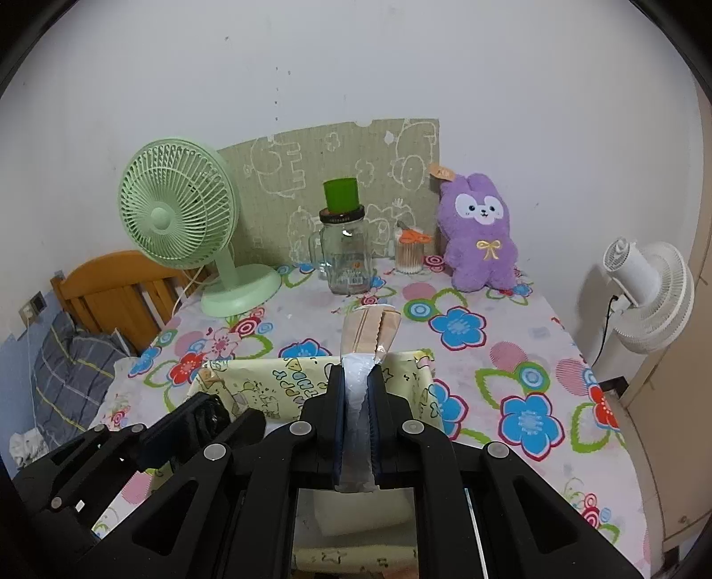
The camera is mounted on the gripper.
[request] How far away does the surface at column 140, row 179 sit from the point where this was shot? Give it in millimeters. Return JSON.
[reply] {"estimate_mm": 272}
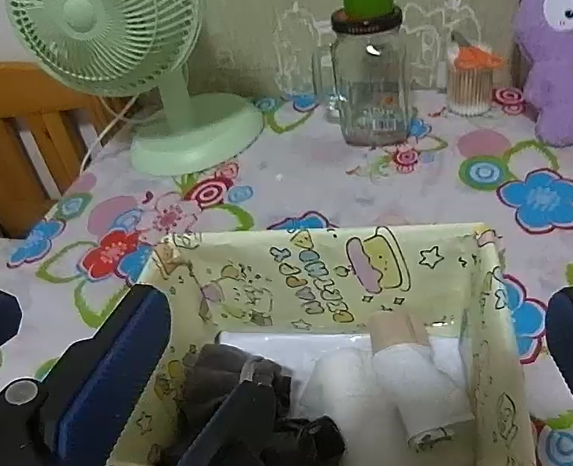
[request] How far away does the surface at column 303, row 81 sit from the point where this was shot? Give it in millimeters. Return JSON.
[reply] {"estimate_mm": 627}
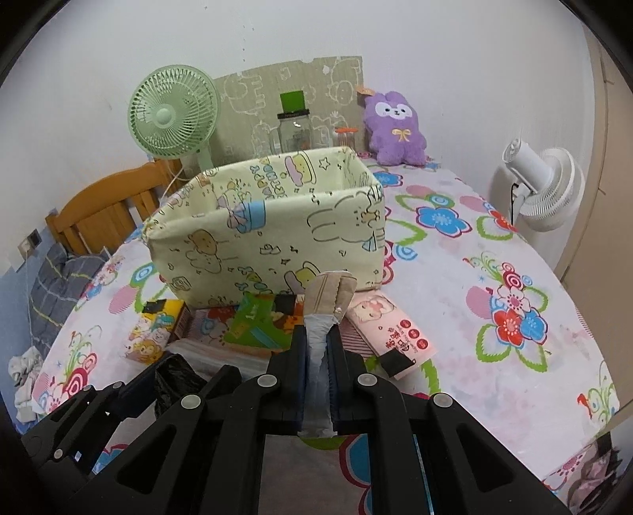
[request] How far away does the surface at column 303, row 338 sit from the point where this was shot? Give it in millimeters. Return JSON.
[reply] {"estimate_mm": 107}
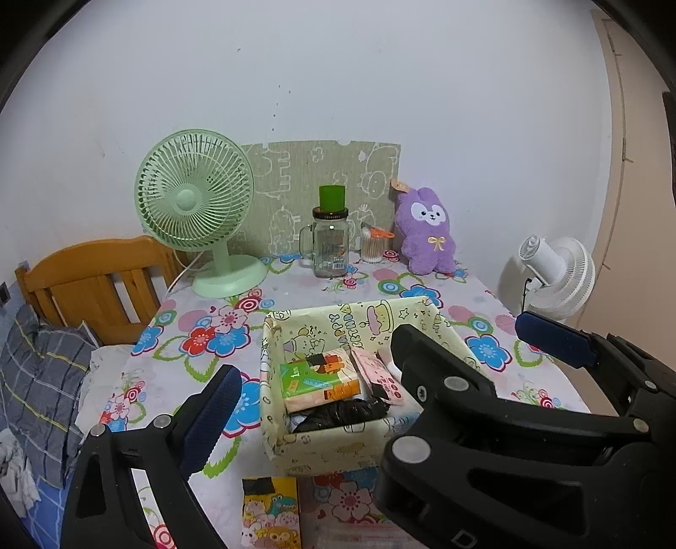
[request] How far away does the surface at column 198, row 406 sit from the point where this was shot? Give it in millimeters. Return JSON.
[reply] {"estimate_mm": 77}
